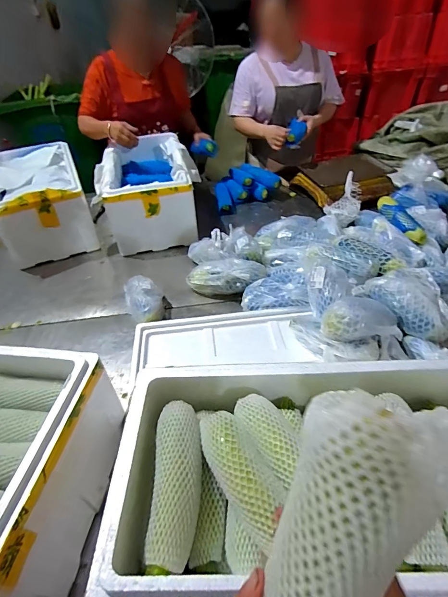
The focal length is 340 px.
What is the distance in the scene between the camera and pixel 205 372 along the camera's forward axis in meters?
0.531

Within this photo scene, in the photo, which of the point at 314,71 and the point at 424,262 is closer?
the point at 424,262

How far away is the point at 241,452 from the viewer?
0.441 meters

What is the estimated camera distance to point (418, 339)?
773 millimetres

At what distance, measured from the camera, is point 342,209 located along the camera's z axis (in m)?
1.160

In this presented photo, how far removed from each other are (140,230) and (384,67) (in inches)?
86.96

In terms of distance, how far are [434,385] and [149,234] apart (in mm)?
947

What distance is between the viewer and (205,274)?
3.267 feet

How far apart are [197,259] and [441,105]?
1435 millimetres

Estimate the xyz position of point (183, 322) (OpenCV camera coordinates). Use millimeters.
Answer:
(-109, 65, 901)

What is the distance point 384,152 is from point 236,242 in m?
0.960

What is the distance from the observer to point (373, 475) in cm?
17.0

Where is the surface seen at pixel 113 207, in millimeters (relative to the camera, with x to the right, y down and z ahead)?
(-357, -293, 1087)

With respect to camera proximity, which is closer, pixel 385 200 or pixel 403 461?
pixel 403 461

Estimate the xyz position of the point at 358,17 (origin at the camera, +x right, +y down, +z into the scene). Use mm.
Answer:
(844, -1768, 2108)

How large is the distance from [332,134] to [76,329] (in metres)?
2.302

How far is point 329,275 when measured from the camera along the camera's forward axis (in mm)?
843

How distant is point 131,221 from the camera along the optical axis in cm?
112.9

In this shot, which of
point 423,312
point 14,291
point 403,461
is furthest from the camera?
point 14,291

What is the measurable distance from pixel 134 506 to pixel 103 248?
1033 mm

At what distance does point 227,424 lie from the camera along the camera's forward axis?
47.2 cm

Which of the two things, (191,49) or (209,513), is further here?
(191,49)

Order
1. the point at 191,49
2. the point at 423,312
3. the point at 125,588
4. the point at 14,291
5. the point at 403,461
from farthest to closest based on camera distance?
the point at 191,49
the point at 14,291
the point at 423,312
the point at 125,588
the point at 403,461
